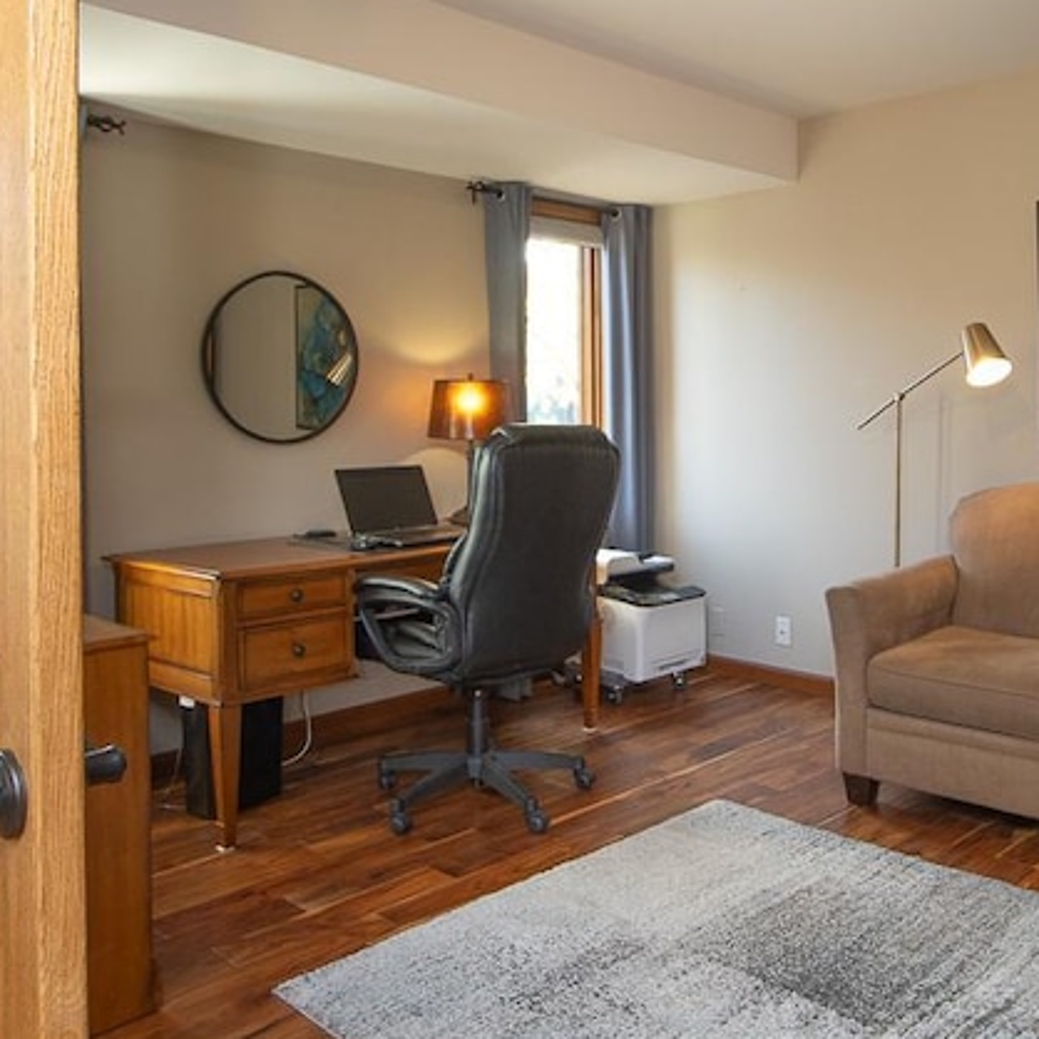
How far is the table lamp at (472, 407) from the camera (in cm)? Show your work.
Edges: (429, 411), (507, 411)
Real size ≈ 31.4 cm
Size in the image = 507 - 429 = 78 px
Focal length ≈ 1110 px
Distance = focal length * real size / size in the image = 1110 * 31.4 / 78 = 446.8 cm
